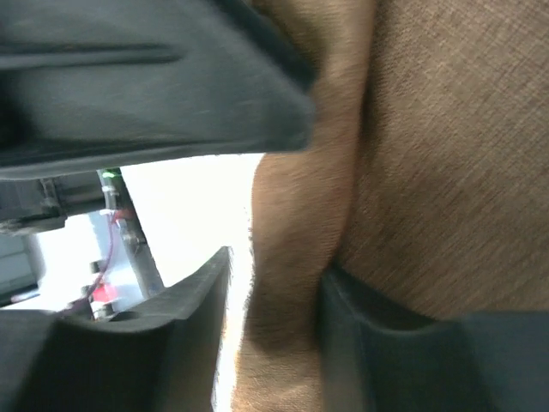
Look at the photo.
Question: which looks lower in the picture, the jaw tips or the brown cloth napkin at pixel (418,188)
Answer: the jaw tips

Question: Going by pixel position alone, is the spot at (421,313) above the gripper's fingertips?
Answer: no

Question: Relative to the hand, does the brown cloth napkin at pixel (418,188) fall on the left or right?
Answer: right

